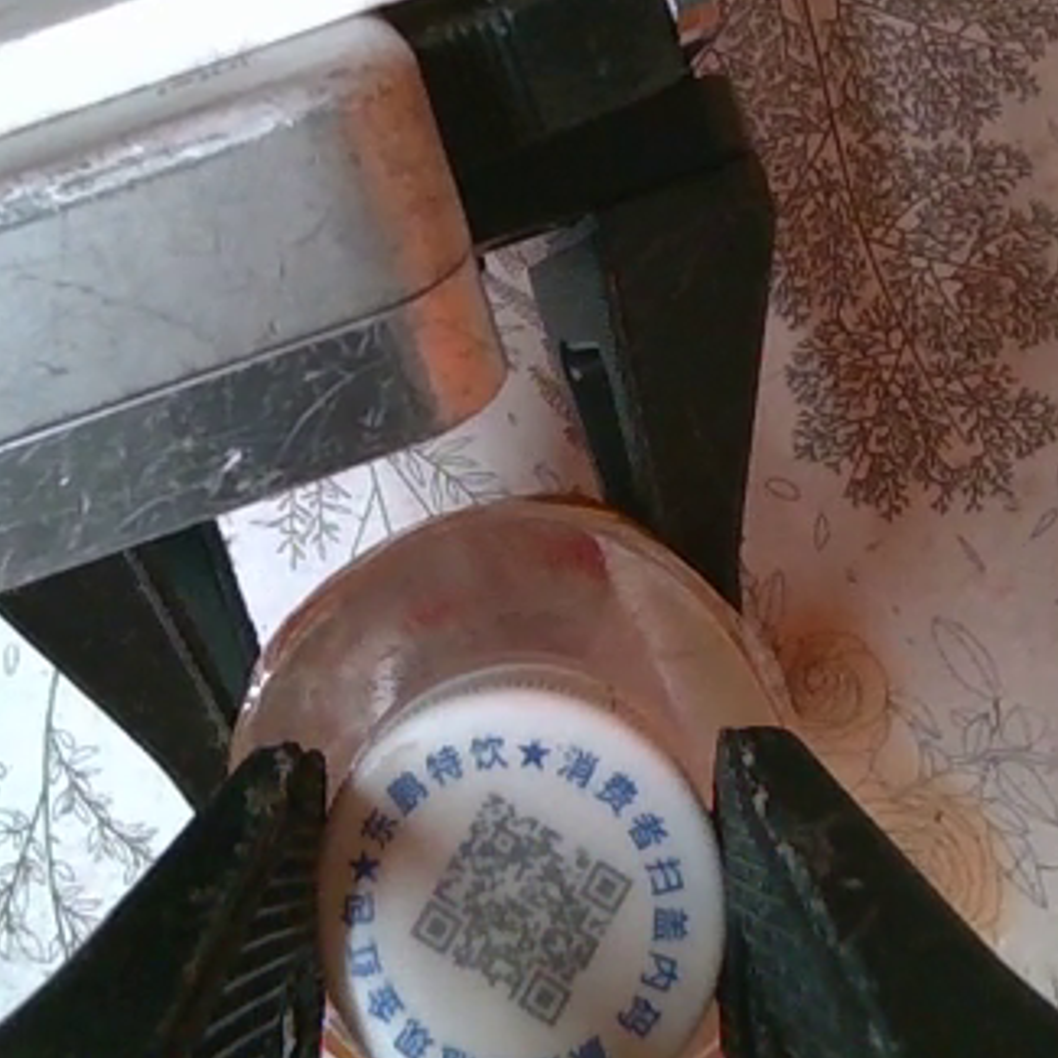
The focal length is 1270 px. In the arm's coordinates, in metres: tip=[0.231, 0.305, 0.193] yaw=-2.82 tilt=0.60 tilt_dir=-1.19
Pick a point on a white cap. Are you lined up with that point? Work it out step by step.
White cap: pixel (522, 864)
Where the gripper would land if lowered vertically: (513, 797)
Offset right in the picture ≈ 0.001 m
Offset up in the picture ≈ -0.003 m
Picture right, in the arm's axes = (cos(yaw), sin(yaw)) = (cos(-2.82), sin(-2.82)) = (-0.949, -0.316)
Picture up, in the arm's axes = (-sin(yaw), cos(yaw)) = (0.316, -0.949)
Move = offset right * picture right + offset up * picture up = 0.001 * (-0.949, -0.316) + (-0.003) * (0.316, -0.949) = (-0.002, 0.003) m
New position = tip + move = (0.231, 0.305) + (-0.002, 0.003) = (0.229, 0.308) m
Distance to move = sqrt((-0.002)^2 + 0.003^2) = 0.004 m
Lined up (within 0.02 m)? 0.004 < 0.02, so yes
